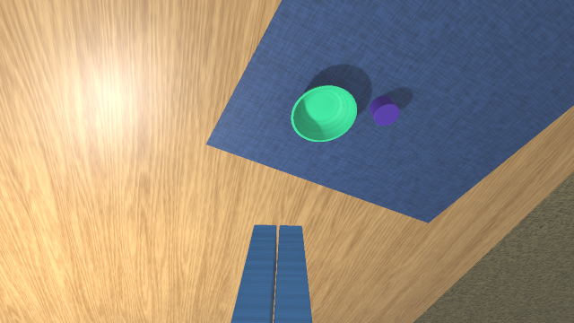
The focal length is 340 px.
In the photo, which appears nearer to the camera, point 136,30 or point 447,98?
point 136,30

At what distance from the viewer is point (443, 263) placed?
2.487 ft

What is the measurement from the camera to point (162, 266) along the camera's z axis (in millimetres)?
653

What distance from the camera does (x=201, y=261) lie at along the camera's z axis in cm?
65.5

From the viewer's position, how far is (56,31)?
0.35 m

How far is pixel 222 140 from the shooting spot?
46.8cm

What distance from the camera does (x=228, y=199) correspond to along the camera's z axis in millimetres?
549

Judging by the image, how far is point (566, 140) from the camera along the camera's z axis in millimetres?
541

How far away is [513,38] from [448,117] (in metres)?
0.12

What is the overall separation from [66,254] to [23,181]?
17.9 cm

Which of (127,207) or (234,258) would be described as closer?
(127,207)

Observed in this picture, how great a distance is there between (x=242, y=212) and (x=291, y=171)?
0.389ft

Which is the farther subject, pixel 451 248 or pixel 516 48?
pixel 451 248

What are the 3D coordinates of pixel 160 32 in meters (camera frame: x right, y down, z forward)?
(-0.137, -0.139, 0.366)

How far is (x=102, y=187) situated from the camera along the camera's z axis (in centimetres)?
50.4

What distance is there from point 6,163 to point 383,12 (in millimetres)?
520

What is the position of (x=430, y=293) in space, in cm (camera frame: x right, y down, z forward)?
(35.9, 33.2, 85.2)
